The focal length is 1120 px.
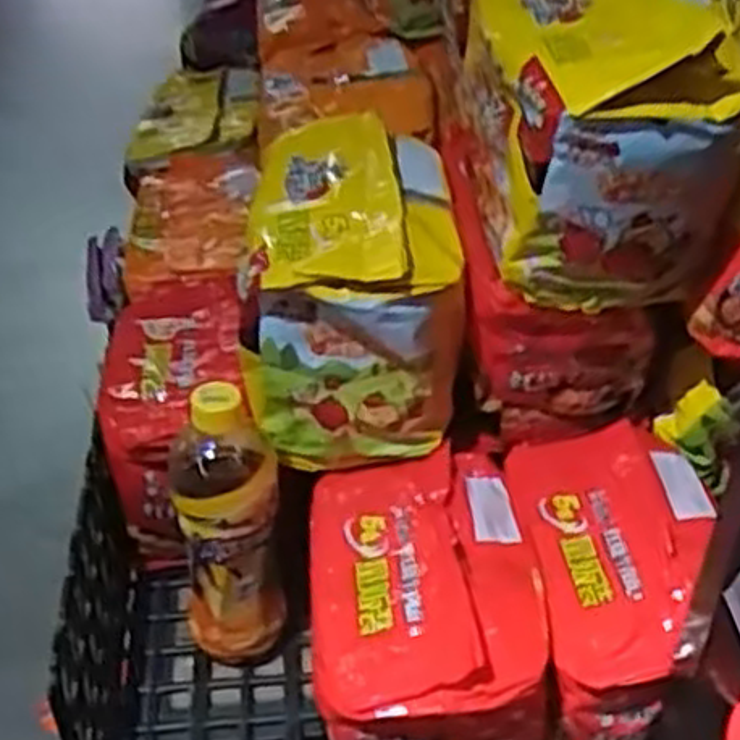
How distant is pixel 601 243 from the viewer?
0.63 metres

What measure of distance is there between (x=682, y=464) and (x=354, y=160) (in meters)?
0.31

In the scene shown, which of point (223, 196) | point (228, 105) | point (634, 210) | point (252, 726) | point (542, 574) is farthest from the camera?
point (228, 105)

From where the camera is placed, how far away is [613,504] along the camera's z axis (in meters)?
0.72

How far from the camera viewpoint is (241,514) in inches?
27.02

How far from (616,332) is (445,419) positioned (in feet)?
0.41

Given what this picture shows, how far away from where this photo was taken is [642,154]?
0.59 meters

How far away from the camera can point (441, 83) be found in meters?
0.88

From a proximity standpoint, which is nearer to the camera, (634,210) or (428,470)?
(634,210)

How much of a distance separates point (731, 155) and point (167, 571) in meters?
0.50

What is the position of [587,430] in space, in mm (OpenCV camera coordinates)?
(148, 41, 756)

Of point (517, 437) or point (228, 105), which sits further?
point (228, 105)

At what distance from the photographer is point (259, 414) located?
0.73 meters

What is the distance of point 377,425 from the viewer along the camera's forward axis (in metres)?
0.73

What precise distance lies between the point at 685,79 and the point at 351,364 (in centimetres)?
26.0

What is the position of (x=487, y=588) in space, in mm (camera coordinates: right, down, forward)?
(69, 130, 657)

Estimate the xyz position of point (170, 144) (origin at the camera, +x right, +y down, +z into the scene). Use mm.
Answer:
(-202, -228, 1163)

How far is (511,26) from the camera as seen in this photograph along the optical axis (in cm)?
64.5

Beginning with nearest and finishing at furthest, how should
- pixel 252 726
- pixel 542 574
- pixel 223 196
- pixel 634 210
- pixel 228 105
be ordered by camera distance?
pixel 634 210, pixel 542 574, pixel 252 726, pixel 223 196, pixel 228 105

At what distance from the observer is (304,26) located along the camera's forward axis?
983 millimetres

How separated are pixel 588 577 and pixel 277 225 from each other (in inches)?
12.17

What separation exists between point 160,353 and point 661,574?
407 mm

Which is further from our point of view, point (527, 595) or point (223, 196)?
point (223, 196)
